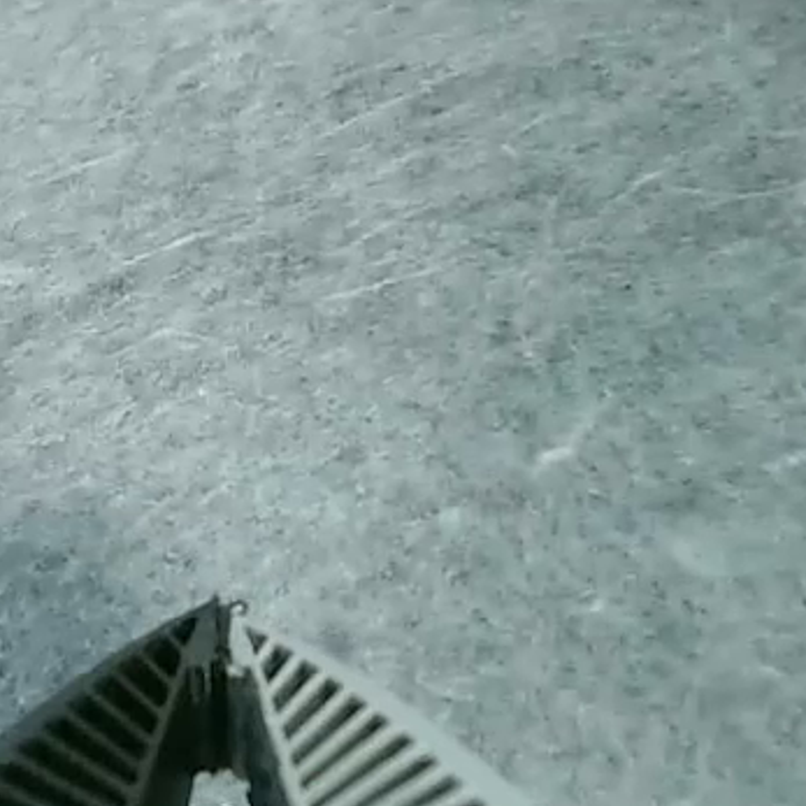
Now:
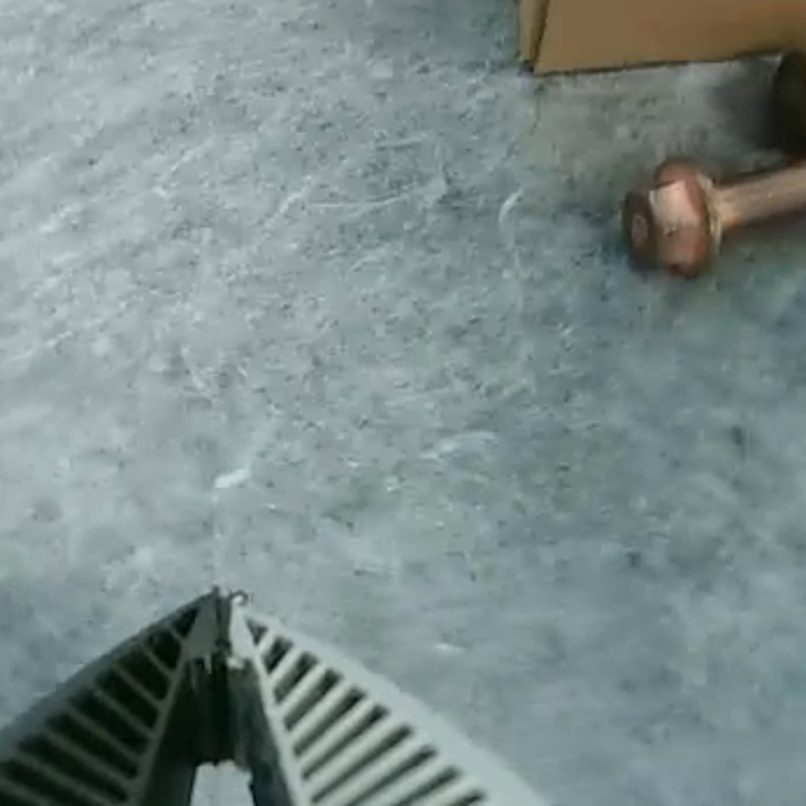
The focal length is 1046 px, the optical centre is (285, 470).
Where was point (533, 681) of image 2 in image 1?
out of view
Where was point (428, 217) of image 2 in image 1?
[796, 218]
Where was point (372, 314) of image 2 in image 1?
[722, 310]
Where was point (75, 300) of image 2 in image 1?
[405, 248]
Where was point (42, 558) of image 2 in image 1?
[343, 502]
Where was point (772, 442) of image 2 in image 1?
out of view
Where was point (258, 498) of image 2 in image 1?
[579, 479]
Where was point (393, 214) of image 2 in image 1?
[757, 210]
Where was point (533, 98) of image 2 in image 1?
out of view
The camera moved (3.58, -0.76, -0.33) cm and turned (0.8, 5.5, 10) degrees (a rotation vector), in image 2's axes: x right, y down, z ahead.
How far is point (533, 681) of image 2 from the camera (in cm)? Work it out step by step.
Match in image 1: out of view, so can't triangulate
Estimated depth ≈ 16.7 cm
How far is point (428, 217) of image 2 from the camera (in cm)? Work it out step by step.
Match in image 1: (796, 218)
Lens distortion: small
Corrected for the turn = (796, 218) rotated by (-0.8, -5.5, -10) degrees = (629, 170)
Parallax in x = 629 - 428 = 201 px
Pixels from centre = 629 - 285 = 344 px
Depth = (focal length × move right - pixels from centre × move ahead) / parallax = (1046 × 3.58 - 344 × (-0.33)) / 201 = (3744.68 - (-113.52)) / 201 = 3858.2 / 201 = 19.2 cm
